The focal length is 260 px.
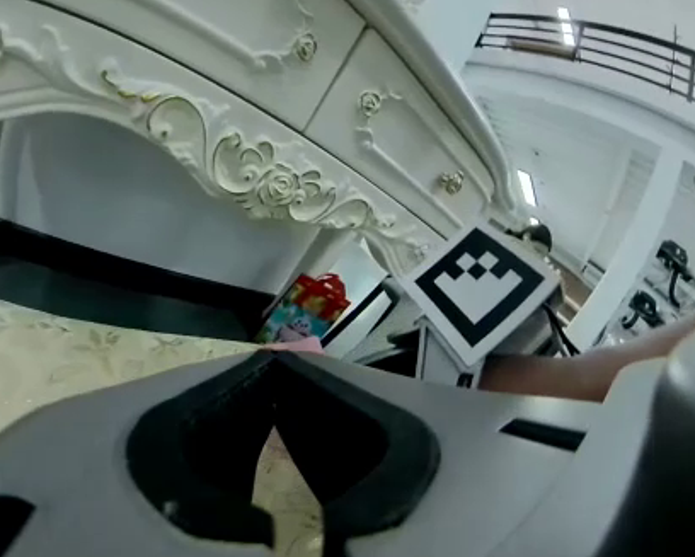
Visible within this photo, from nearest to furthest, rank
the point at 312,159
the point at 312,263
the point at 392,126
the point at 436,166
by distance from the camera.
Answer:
the point at 312,159, the point at 392,126, the point at 436,166, the point at 312,263

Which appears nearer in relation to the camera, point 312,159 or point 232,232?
point 312,159

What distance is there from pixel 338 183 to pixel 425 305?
15.9 centimetres

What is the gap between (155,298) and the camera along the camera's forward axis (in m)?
0.64

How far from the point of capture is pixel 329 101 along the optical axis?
0.19 meters

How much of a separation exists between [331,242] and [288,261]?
0.556 ft

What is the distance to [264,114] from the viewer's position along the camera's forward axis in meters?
0.17

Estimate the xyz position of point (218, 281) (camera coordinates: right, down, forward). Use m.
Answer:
(-0.404, 0.023, 0.756)

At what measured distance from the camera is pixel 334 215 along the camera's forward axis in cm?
27.5

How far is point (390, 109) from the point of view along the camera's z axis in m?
0.23

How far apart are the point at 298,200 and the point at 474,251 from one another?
159 millimetres

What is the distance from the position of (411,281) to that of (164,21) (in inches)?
8.99

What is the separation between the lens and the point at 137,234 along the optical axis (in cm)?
50.8

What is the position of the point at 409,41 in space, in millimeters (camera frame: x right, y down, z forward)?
(74, -210, 183)

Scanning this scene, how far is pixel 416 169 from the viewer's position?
29.8 centimetres

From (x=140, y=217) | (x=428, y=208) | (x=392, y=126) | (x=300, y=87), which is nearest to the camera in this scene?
(x=300, y=87)

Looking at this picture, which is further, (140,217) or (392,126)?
(140,217)

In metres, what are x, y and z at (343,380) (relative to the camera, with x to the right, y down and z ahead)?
(0.000, 0.036, 0.091)

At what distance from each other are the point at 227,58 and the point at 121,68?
75 millimetres

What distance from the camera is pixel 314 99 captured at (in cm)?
18.5

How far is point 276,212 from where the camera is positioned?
23.3 centimetres

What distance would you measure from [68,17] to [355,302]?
0.86m

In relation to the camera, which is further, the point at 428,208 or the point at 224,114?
the point at 428,208
